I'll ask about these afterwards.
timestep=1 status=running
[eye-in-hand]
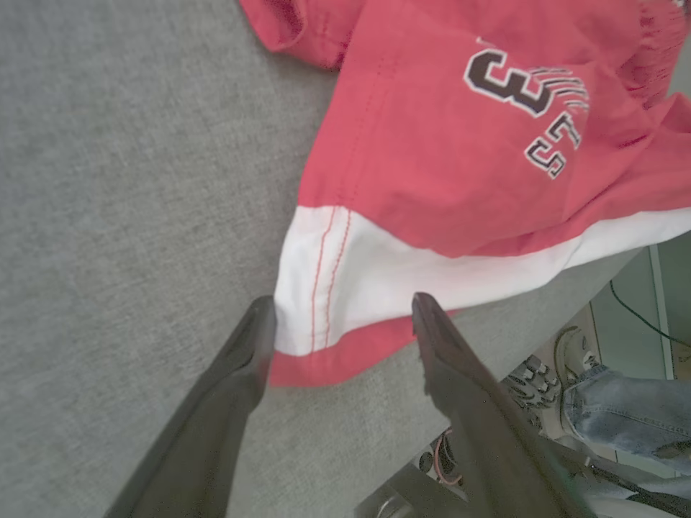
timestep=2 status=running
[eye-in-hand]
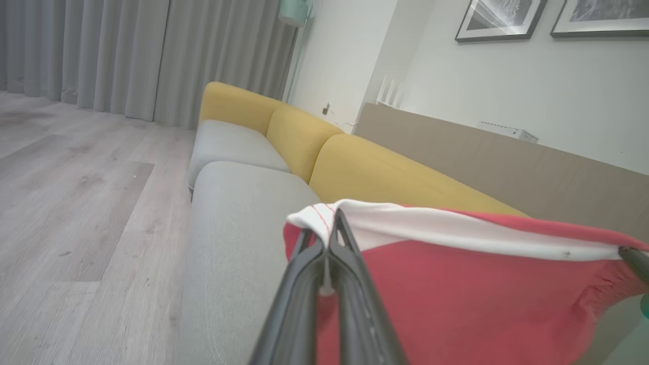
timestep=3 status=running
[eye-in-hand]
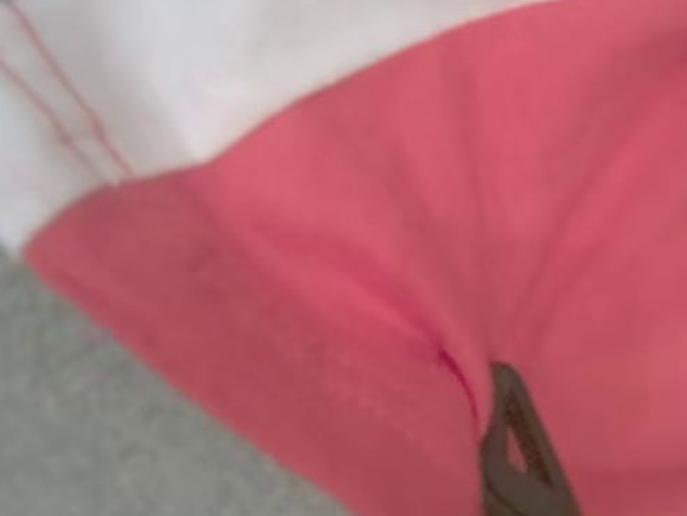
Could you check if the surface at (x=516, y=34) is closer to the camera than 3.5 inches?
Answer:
No
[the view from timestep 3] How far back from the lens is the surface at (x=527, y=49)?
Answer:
4.6 inches
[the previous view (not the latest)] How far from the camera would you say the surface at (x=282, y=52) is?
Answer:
124.4 inches
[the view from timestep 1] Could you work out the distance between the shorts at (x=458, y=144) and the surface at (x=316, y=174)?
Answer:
1.8 inches
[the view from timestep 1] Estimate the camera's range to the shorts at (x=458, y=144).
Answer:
4.5 inches
